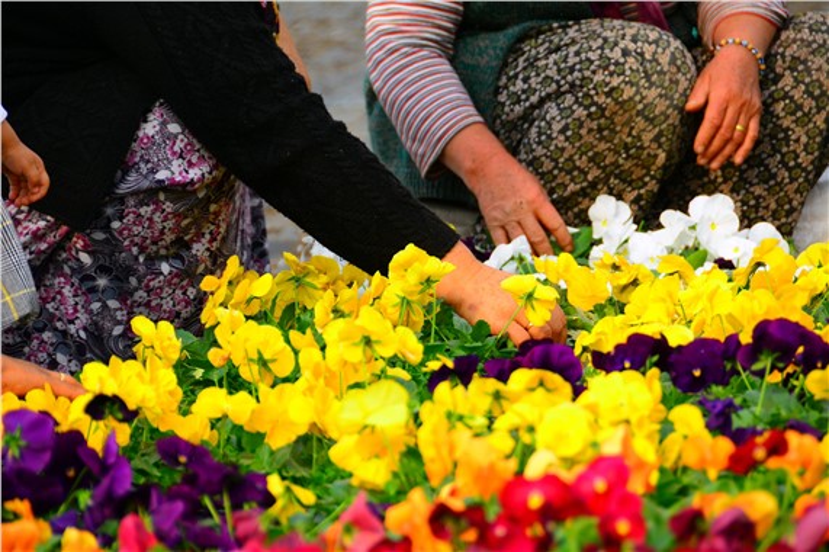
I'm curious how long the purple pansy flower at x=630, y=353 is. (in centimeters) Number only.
7
